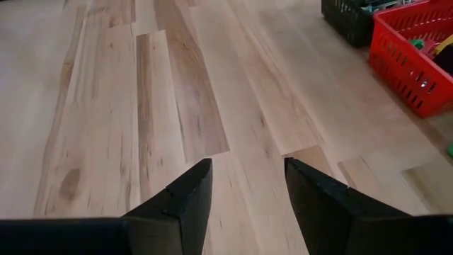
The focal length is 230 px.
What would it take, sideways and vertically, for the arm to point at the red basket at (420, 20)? 19.4 centimetres right and 7.7 centimetres up
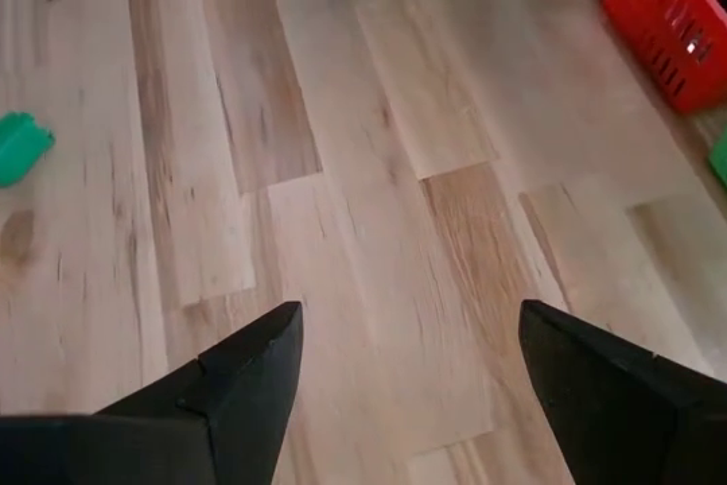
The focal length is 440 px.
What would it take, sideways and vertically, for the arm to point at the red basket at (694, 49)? 13.6 centimetres right and 6.9 centimetres up
